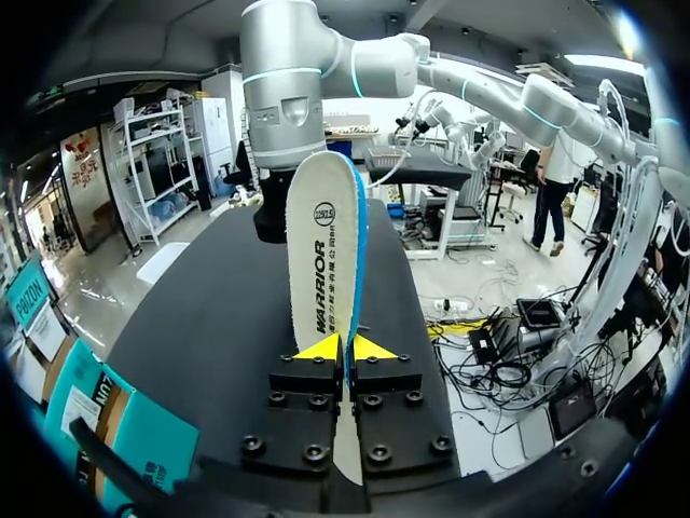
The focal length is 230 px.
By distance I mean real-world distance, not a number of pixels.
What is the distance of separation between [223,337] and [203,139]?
400.7 cm

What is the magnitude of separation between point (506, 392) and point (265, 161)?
1211 millimetres

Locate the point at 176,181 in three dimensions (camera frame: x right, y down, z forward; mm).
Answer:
(-2591, -1097, 2613)

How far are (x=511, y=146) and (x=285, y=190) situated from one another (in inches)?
218.42

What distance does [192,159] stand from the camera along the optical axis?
9.316 feet

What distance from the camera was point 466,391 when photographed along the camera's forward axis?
794 mm

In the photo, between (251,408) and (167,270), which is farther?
(167,270)

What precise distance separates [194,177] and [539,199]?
15.234ft

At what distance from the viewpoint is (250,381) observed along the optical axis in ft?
0.948

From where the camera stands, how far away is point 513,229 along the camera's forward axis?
2.202m

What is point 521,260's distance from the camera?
1.725m

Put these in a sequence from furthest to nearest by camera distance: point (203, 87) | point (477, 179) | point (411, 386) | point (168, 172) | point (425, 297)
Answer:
point (203, 87) → point (168, 172) → point (477, 179) → point (425, 297) → point (411, 386)

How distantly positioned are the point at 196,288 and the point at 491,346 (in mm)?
1276

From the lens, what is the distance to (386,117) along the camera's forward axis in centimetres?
402.2

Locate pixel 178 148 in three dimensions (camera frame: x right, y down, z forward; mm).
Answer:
(-2667, -1672, 2577)

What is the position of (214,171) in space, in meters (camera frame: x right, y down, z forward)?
(-2.365, -1.477, 3.360)

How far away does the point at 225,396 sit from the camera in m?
0.262

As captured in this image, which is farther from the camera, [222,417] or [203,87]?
[203,87]

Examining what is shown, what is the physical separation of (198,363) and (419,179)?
4.732 feet

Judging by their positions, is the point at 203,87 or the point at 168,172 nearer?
the point at 168,172

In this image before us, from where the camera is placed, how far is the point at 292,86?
0.659 ft

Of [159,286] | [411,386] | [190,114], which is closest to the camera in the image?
[411,386]

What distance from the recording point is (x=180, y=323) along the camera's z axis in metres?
0.378
